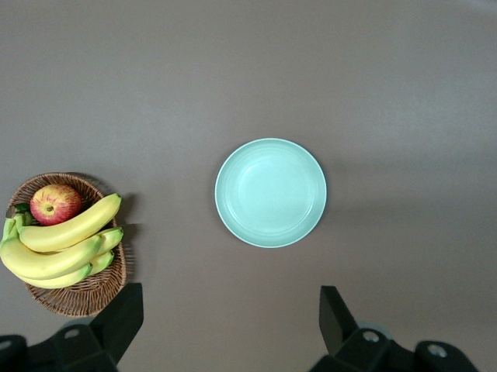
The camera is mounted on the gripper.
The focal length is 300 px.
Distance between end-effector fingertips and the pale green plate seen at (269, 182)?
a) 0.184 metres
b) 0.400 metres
b
